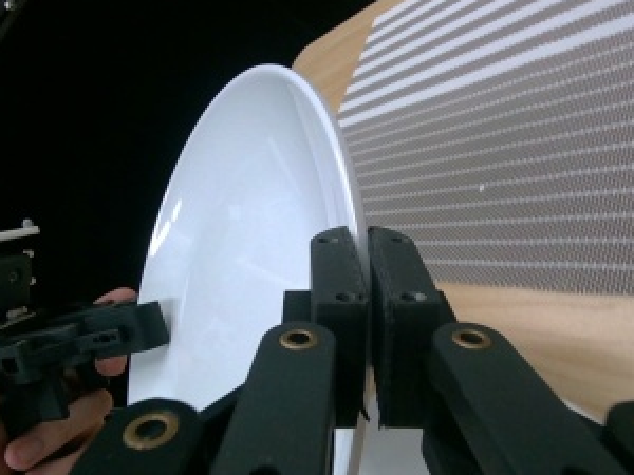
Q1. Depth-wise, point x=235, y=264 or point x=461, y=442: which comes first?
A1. Point x=461, y=442 is the nearer one.

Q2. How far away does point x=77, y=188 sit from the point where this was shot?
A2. I'd say 112.0 cm.

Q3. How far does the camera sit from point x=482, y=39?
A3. Depth: 34.0 cm.

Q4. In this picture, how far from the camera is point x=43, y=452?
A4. The camera is 25.0 cm from point x=43, y=452.

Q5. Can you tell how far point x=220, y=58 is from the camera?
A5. Its depth is about 125.3 cm.

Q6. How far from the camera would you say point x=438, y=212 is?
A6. 30.0 cm.

